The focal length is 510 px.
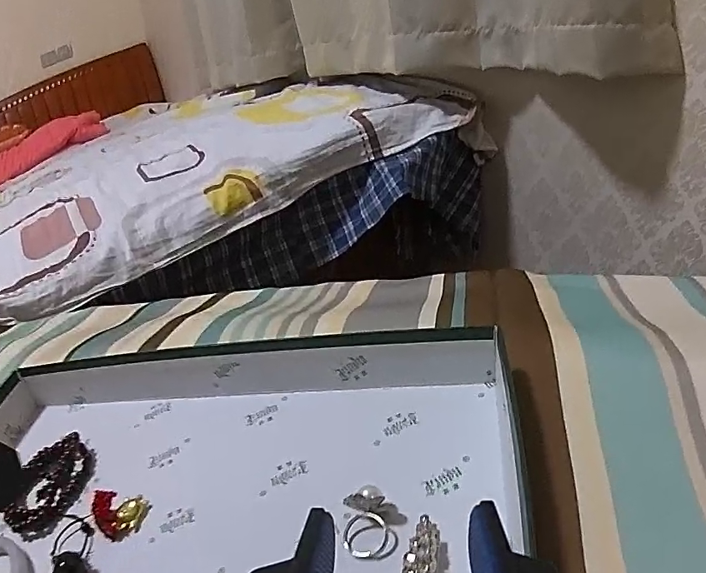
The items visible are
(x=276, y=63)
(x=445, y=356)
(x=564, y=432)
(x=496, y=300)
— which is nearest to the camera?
(x=564, y=432)

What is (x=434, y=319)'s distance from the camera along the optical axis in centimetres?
31.4

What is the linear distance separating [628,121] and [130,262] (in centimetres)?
73.2

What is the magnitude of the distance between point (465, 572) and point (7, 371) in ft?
1.397

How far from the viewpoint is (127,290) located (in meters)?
0.653

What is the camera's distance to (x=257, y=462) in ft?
0.783

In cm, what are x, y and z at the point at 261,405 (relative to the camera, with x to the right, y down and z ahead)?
(-5.2, 6.5, 27.6)

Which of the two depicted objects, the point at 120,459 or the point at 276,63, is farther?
the point at 276,63

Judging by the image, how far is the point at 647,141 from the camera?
0.644 metres

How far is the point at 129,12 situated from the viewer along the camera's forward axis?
7.574 ft

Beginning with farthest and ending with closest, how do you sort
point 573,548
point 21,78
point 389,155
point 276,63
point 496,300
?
point 21,78 > point 276,63 > point 389,155 > point 496,300 > point 573,548

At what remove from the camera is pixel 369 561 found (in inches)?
7.02

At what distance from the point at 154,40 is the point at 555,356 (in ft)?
8.992

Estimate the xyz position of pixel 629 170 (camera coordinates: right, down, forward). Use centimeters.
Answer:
(41.2, -19.8, 69.0)

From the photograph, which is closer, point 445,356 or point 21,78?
point 445,356

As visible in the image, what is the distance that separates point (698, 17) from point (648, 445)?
0.617m

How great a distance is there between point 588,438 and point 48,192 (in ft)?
3.299

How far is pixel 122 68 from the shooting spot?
2342mm

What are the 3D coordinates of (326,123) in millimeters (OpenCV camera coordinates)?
(-47, -275, 828)

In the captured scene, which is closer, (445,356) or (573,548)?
(573,548)

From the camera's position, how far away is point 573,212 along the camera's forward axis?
818 millimetres

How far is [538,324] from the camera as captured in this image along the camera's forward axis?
0.291 m

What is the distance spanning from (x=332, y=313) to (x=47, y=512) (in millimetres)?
226
